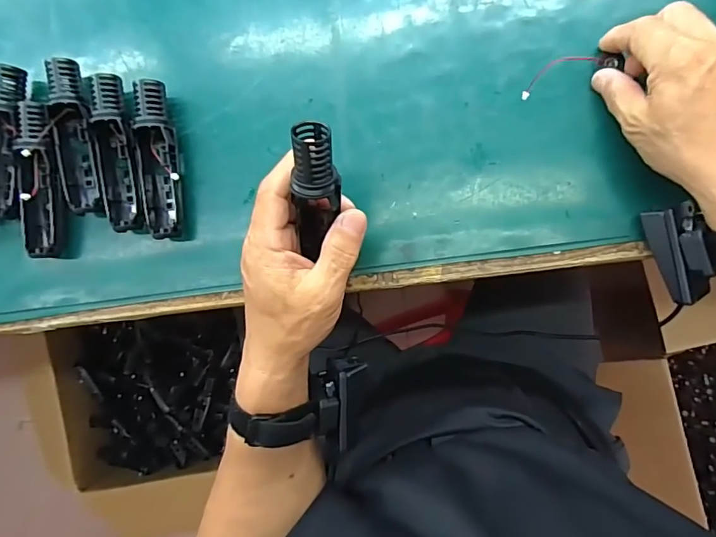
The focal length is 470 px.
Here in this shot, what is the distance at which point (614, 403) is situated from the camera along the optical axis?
0.480 meters

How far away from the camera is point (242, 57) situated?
0.393 meters

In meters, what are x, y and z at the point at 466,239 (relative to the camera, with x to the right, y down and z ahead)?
(0.086, -0.023, 0.360)

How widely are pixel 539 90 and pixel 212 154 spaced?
0.269 metres

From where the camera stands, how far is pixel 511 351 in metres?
0.567

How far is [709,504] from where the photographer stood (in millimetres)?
864

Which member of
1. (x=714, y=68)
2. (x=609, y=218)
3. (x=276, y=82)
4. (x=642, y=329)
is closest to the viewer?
(x=714, y=68)

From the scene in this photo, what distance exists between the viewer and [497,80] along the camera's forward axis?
0.357 metres

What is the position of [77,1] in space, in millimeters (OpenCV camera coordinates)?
(-235, -226, 418)

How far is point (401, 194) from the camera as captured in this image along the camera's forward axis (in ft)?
1.218

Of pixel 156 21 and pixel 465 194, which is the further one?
pixel 156 21

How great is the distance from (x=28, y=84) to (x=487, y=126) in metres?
0.389

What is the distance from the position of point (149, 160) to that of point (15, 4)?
0.191m

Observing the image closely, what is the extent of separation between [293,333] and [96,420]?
2.829 ft

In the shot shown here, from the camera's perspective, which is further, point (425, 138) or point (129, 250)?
point (129, 250)

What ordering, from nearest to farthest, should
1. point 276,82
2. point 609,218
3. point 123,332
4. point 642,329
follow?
point 609,218
point 276,82
point 642,329
point 123,332

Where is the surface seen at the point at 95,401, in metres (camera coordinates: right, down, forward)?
(-0.518, 0.264, 0.982)

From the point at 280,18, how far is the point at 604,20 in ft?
0.841

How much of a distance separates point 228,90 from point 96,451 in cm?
86.3

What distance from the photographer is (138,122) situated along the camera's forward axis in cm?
37.3

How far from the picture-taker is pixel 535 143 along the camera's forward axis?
1.163 feet

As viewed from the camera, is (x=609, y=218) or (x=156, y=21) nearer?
(x=609, y=218)

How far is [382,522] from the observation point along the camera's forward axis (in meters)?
0.312
